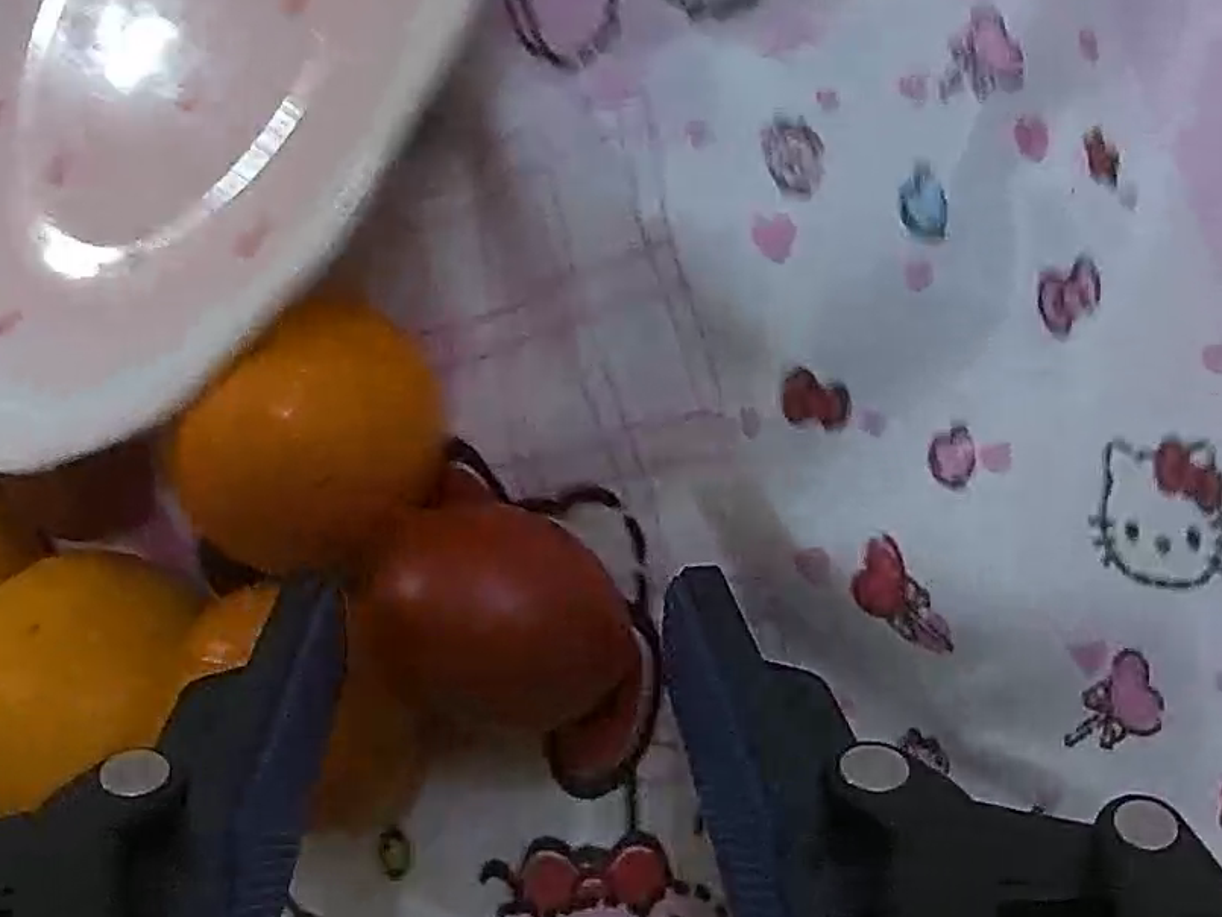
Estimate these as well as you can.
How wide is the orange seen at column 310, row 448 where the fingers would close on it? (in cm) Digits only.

4

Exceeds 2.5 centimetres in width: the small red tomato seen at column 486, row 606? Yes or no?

Yes

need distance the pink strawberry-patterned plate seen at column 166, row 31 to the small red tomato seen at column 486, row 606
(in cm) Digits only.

15

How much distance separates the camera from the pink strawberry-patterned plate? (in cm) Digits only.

19

